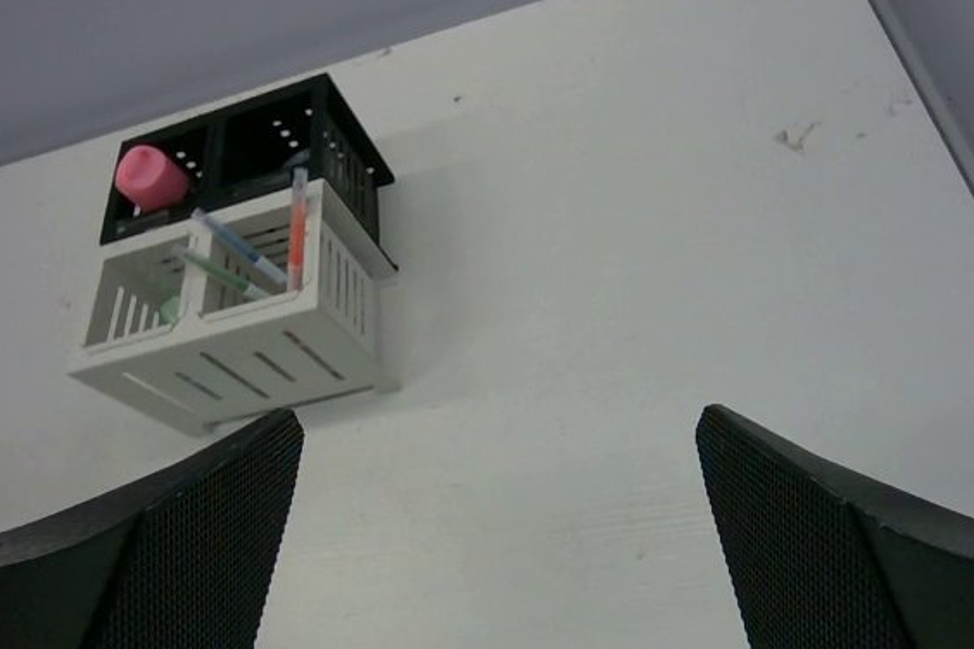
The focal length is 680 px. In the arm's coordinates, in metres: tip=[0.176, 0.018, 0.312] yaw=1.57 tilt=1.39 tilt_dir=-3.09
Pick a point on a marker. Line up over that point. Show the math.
Marker: pixel (189, 256)
Spot straight below the gripper: (652, 592)
Error right in the image ~ -0.262 m
Error up in the image ~ 0.198 m
Image right, in the arm's axes = (cos(yaw), sin(yaw)) = (cos(1.57), sin(1.57)) = (0.001, 1.000)
Image up, in the arm's axes = (-sin(yaw), cos(yaw)) = (-1.000, 0.001)
Move = error right * image right + error up * image up = -0.262 * (0.001, 1.000) + 0.198 * (-1.000, 0.001) = (-0.198, -0.262) m
Target = tip + move = (0.176, 0.018) + (-0.198, -0.262) = (-0.022, -0.244) m
Distance to move = sqrt((-0.198)**2 + (-0.262)**2) = 0.328 m
Lined up already (within 0.02 m)? 0.328 >= 0.02, so no
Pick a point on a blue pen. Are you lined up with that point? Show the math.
Blue pen: pixel (201, 214)
Spot straight below the gripper: (652, 592)
Error right in the image ~ -0.264 m
Error up in the image ~ 0.235 m
Image right, in the arm's axes = (cos(yaw), sin(yaw)) = (cos(1.57), sin(1.57)) = (0.001, 1.000)
Image up, in the arm's axes = (-sin(yaw), cos(yaw)) = (-1.000, 0.001)
Move = error right * image right + error up * image up = -0.264 * (0.001, 1.000) + 0.235 * (-1.000, 0.001) = (-0.235, -0.264) m
Target = tip + move = (0.176, 0.018) + (-0.235, -0.264) = (-0.059, -0.246) m
Distance to move = sqrt((-0.235)**2 + (-0.264)**2) = 0.353 m
Lined up (within 0.02 m)? 0.353 >= 0.02, so no
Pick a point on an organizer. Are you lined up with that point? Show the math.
Organizer: pixel (235, 356)
Spot straight below the gripper: (652, 592)
Error right in the image ~ -0.247 m
Error up in the image ~ 0.145 m
Image right, in the arm's axes = (cos(yaw), sin(yaw)) = (cos(1.57), sin(1.57)) = (0.001, 1.000)
Image up, in the arm's axes = (-sin(yaw), cos(yaw)) = (-1.000, 0.001)
Move = error right * image right + error up * image up = -0.247 * (0.001, 1.000) + 0.145 * (-1.000, 0.001) = (-0.145, -0.247) m
Target = tip + move = (0.176, 0.018) + (-0.145, -0.247) = (0.031, -0.229) m
Distance to move = sqrt((-0.145)**2 + (-0.247)**2) = 0.286 m
Lined up (within 0.02 m)? 0.286 >= 0.02, so no
